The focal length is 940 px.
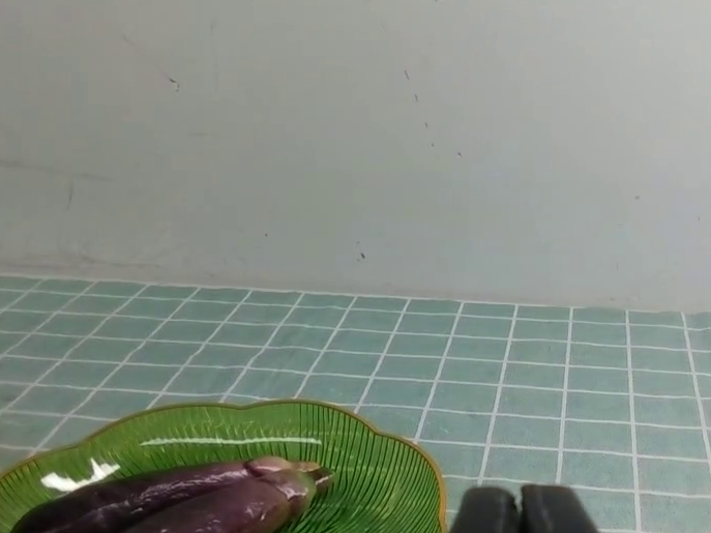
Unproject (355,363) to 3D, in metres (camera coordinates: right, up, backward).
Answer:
(0.000, -0.075, -0.728)

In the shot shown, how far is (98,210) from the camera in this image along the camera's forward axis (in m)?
0.90

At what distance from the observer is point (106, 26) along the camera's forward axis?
82.1 cm

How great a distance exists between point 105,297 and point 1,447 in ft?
0.80

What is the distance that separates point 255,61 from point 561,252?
0.983 feet

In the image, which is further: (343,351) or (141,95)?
(141,95)

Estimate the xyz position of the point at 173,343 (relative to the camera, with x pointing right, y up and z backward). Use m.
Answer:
(-0.143, -0.062, -0.776)

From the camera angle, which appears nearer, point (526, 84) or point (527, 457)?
point (527, 457)

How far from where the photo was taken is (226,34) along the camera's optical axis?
79.7 cm

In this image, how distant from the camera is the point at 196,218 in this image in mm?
874

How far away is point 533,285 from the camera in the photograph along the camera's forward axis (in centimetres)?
81.4

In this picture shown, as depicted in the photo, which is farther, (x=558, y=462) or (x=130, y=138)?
(x=130, y=138)

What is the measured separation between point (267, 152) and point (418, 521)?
1.375 ft

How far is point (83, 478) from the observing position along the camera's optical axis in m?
0.55

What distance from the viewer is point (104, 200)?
0.89m

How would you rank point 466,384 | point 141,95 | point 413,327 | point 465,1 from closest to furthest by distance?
point 466,384 < point 465,1 < point 413,327 < point 141,95

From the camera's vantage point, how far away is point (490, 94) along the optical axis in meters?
0.76

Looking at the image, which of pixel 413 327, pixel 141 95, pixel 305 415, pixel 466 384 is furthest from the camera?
pixel 141 95

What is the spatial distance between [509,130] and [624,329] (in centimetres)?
19.0

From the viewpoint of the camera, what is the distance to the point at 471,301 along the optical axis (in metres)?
0.82

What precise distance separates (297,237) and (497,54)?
0.799ft

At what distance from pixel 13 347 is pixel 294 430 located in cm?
31.3

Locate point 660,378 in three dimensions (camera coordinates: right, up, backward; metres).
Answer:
(0.228, -0.084, -0.678)
